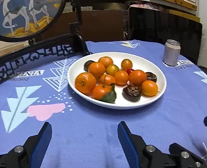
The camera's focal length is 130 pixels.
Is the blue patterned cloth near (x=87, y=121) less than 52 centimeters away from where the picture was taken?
yes
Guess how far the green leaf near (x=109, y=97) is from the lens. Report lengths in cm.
About 23.5 centimeters from the camera.
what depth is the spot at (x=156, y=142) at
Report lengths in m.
I'd say 0.196 meters.
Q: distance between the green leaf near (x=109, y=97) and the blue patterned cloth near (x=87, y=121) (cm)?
My estimate is 6.2 centimeters.
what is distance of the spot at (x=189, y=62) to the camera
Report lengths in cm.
Roughly 46.7 centimeters.
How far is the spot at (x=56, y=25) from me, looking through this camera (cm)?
Approximately 100.6 centimeters.
